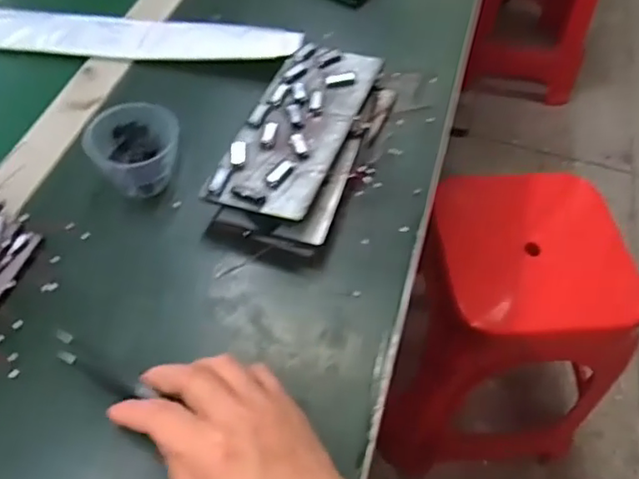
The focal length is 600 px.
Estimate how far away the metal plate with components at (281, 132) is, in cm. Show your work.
Edges: (335, 48), (247, 211)
Real size ~ 14.9 cm
Size in the image = sqrt((335 - 247)**2 + (211 - 48)**2) = 185 px
Depth = focal length * real size / size in the image = 600 * 14.9 / 185 = 48.3 cm
